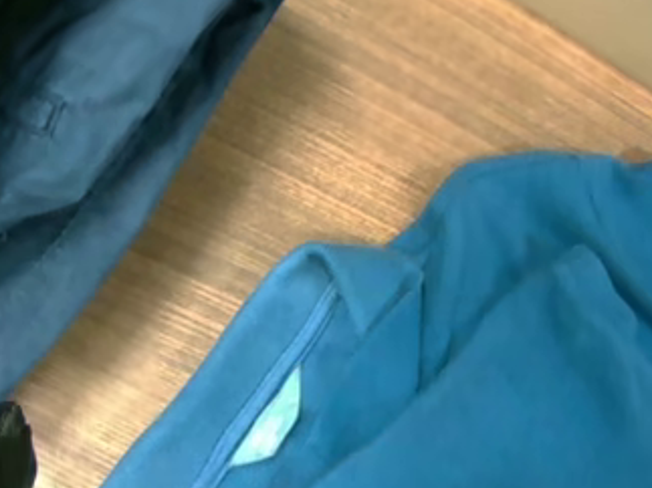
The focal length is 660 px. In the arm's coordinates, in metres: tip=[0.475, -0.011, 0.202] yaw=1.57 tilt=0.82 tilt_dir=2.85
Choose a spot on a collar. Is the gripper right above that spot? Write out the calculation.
Collar: at (237, 370)
Going straight down, the gripper lands at: (209, 424)
Error right in the image ≈ 0.010 m
Error up in the image ≈ 0.023 m
Image right, in the arm's axes = (cos(yaw), sin(yaw)) = (cos(1.57), sin(1.57)) = (0.001, 1.000)
Image up, in the arm's axes = (-sin(yaw), cos(yaw)) = (-1.000, 0.001)
Move = error right · image right + error up · image up = 0.010 · (0.001, 1.000) + 0.023 · (-1.000, 0.001) = (-0.023, 0.010) m
Goal = tip + move = (0.475, -0.011) + (-0.023, 0.010) = (0.452, -0.001) m
Distance to move = √((-0.023)² + 0.010²) = 0.025 m
Lined up (within 0.02 m)? 0.025 ≥ 0.02, so no
